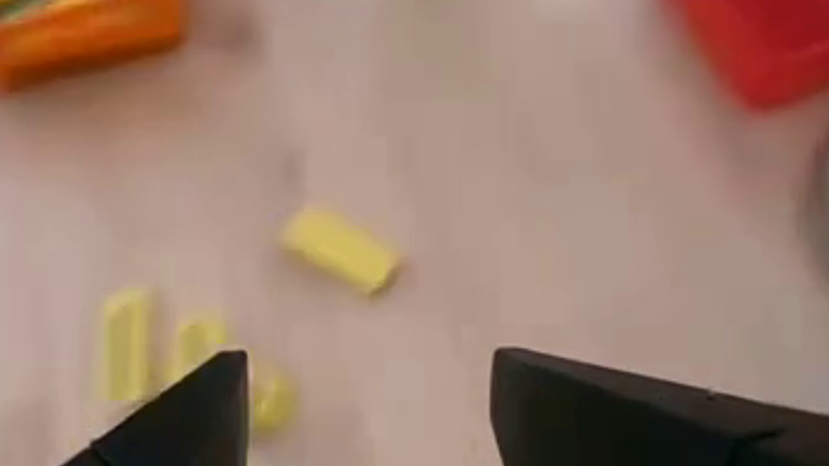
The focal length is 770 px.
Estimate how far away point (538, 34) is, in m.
0.382
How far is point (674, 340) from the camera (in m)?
0.314
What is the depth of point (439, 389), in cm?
32.7
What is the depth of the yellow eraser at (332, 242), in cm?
36.8
